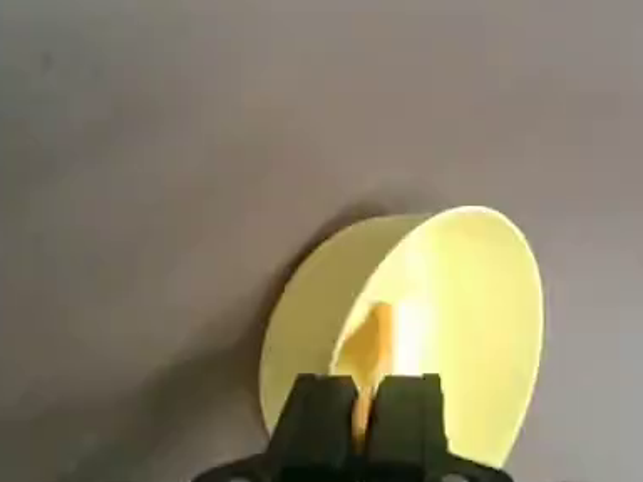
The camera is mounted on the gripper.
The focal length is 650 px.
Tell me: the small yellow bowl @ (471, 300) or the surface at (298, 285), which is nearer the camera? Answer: surface at (298, 285)
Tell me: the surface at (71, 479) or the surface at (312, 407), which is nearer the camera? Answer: surface at (312, 407)
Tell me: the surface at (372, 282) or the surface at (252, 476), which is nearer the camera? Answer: surface at (252, 476)
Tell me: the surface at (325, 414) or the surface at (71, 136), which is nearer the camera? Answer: surface at (325, 414)
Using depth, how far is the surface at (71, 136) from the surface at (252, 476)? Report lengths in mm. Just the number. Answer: 102
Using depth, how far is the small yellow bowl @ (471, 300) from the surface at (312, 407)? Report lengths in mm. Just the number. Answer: 144
